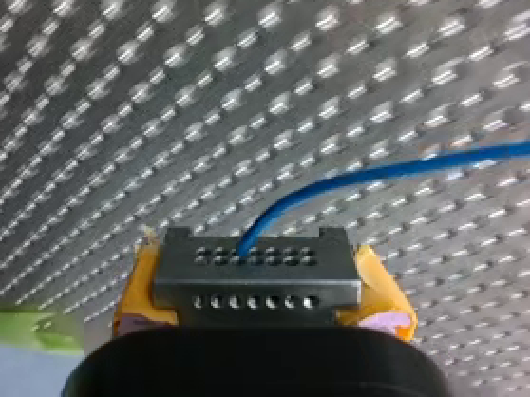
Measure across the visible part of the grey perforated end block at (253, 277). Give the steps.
True span ≈ 3.9 cm
Opposite edges: (156, 277), (358, 277)
Span in pixels = 358 - 156 = 202 px
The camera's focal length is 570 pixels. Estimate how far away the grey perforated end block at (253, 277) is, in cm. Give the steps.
Depth = focal length * true span / span in pixels = 570 * 3.9 / 202 = 11.0 cm
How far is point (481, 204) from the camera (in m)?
0.242
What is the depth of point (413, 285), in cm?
29.7
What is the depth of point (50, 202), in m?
0.319
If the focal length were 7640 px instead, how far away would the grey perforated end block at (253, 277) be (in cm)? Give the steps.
Depth = focal length * true span / span in pixels = 7640 * 3.9 / 202 = 147.5 cm
